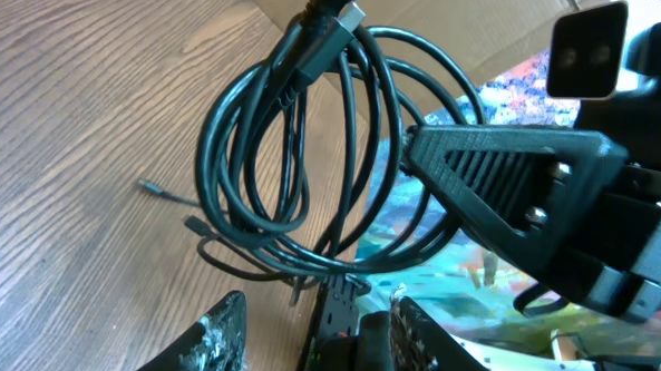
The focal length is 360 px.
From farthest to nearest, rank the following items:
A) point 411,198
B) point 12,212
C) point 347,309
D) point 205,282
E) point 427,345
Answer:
point 411,198 > point 347,309 > point 205,282 > point 12,212 > point 427,345

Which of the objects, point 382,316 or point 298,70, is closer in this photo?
point 298,70

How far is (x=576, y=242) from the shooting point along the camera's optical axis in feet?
0.51

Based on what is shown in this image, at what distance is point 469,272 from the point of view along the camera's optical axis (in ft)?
4.04

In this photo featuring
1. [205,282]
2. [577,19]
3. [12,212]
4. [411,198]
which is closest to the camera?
[577,19]

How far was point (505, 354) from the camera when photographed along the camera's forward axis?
394 millimetres

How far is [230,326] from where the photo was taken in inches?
2.97

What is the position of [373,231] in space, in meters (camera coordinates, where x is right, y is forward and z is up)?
(0.137, 1.157, -0.145)

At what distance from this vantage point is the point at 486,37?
66.1cm

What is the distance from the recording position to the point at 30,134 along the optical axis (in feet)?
1.16

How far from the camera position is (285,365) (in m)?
0.46

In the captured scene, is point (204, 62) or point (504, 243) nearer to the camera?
point (504, 243)

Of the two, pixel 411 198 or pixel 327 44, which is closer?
pixel 327 44

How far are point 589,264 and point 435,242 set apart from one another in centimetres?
5.9

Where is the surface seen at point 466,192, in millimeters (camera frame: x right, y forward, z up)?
(57, 152, -3)

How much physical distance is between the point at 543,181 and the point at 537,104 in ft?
2.28

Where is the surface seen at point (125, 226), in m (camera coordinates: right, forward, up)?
(-0.222, 0.386, -0.045)

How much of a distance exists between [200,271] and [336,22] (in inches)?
14.81

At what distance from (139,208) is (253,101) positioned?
0.34 m

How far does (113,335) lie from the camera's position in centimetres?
34.0

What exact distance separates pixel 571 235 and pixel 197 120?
1.546 feet

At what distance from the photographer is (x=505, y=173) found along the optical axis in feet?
0.51

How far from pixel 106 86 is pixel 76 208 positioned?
0.16 m
